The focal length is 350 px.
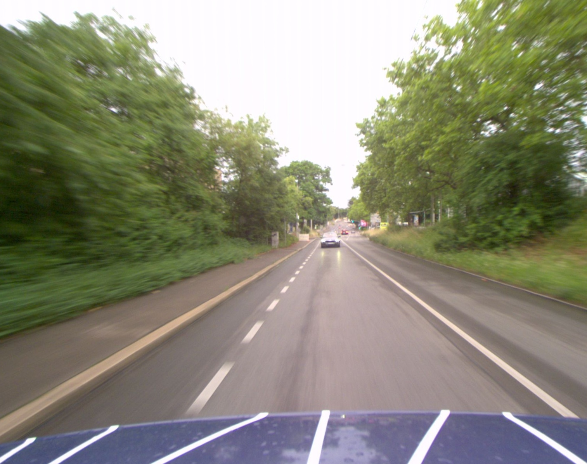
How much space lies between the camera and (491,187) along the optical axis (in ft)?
43.2

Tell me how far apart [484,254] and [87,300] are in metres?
14.4

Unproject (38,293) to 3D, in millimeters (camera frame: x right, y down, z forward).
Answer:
(-4247, 1032, 6405)

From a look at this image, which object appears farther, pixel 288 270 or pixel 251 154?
pixel 251 154

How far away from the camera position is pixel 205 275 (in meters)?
12.4

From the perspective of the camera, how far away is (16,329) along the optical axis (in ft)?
16.6

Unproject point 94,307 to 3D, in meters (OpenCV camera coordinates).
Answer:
(-3.53, 1.37, 6.74)

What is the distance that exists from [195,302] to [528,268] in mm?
9437

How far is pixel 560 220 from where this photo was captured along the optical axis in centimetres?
1326

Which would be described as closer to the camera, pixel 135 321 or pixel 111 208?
pixel 135 321

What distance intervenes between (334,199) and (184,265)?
5793 centimetres

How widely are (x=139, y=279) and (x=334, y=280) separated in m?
5.79

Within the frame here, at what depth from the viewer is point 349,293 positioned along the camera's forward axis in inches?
359

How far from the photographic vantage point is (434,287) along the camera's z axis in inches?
393

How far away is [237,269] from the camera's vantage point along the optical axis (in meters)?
14.5

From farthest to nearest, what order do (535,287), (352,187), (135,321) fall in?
1. (352,187)
2. (535,287)
3. (135,321)

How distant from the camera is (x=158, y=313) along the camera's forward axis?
709cm

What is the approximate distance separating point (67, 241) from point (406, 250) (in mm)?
20594

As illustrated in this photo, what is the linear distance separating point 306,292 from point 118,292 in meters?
4.45

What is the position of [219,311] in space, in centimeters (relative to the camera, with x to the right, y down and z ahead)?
(-153, 171, 776)

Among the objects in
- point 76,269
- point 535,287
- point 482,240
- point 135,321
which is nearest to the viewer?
point 135,321

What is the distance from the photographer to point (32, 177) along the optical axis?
6619 millimetres

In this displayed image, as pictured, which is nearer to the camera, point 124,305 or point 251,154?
point 124,305
